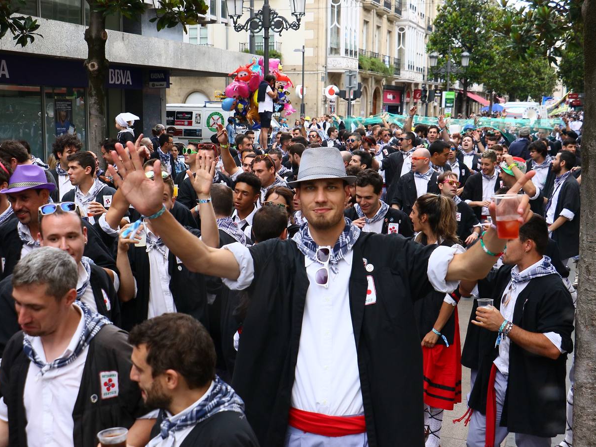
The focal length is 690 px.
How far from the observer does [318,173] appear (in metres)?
3.20

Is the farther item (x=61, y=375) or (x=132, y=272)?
(x=132, y=272)

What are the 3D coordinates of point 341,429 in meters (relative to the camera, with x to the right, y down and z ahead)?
(0.18, 0.87, 2.93)

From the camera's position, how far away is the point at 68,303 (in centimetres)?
294

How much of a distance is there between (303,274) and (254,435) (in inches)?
32.4

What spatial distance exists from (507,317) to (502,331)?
314mm

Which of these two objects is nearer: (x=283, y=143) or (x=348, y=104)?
(x=283, y=143)

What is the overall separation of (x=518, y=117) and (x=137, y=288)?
47114 millimetres

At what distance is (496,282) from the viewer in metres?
4.85

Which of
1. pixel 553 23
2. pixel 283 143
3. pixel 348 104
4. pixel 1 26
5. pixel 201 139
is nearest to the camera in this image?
pixel 553 23

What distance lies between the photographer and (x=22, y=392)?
9.45 feet

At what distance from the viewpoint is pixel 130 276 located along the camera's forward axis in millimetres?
4633

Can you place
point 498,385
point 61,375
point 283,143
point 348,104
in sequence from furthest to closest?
1. point 348,104
2. point 283,143
3. point 498,385
4. point 61,375

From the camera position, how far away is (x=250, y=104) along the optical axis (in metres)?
13.5

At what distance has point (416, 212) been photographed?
5639mm

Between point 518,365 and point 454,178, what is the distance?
14.6ft

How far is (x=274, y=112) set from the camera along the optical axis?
14.1 meters

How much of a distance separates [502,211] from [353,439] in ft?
3.75

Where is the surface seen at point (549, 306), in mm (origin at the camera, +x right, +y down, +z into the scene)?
(1547, 512, 4286)

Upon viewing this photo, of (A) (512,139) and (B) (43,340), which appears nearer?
(B) (43,340)

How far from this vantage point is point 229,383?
5.34 metres

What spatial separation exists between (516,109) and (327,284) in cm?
4932

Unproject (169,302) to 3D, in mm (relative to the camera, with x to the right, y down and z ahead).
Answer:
(-920, 565, 4922)
